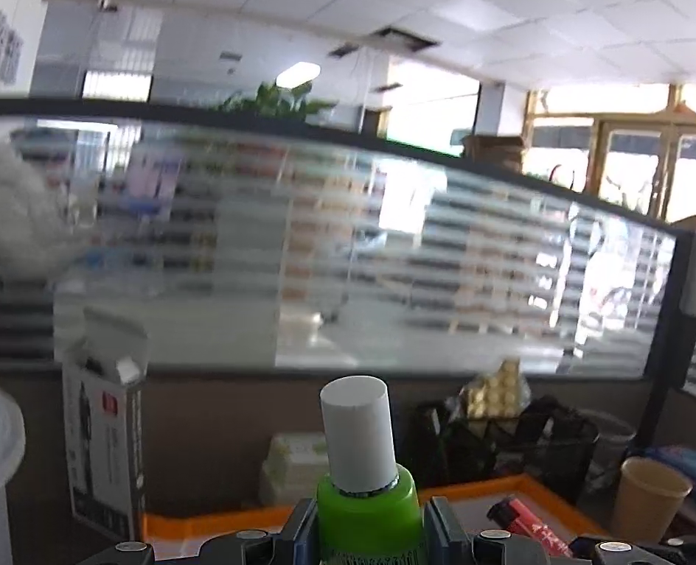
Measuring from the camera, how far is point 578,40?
3779 mm

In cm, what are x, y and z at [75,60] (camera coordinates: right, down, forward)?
(-241.7, -208.3, 422.4)

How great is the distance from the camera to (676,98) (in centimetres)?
394.2

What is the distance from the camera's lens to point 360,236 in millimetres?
489

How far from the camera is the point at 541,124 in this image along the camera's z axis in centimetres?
537.0

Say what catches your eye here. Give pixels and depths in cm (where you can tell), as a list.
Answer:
- red lighter (529,521)
- open dark carton (108,451): 37.4 cm

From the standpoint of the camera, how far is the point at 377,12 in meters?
4.188

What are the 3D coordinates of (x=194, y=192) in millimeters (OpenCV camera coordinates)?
(-123, -75, 429)

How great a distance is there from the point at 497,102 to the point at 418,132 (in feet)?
2.973

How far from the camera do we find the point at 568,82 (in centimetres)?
488.9

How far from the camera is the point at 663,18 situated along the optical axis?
2854 mm

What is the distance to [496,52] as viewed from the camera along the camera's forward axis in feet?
15.155

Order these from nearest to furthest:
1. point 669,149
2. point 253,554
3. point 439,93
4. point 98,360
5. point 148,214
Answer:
point 253,554 → point 98,360 → point 148,214 → point 669,149 → point 439,93

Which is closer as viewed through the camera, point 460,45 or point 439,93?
point 460,45

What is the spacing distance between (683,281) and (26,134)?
78.2cm

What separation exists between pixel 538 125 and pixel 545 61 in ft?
3.361

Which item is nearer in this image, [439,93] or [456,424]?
[456,424]

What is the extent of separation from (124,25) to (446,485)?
16.633 ft
